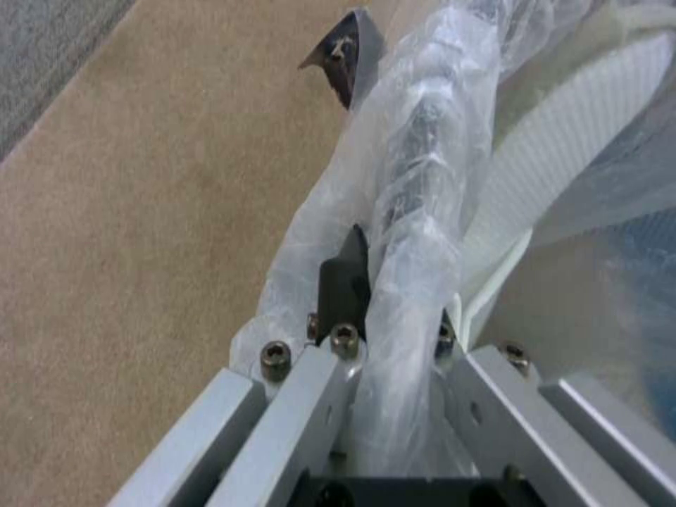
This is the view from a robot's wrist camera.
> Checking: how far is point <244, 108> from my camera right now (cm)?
49.3 cm
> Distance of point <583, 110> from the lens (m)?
0.147 m
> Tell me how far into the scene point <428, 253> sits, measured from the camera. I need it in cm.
10.5 cm
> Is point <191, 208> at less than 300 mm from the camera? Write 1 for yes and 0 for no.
0
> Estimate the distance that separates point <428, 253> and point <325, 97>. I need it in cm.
45.2 cm
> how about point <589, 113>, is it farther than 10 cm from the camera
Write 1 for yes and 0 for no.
1
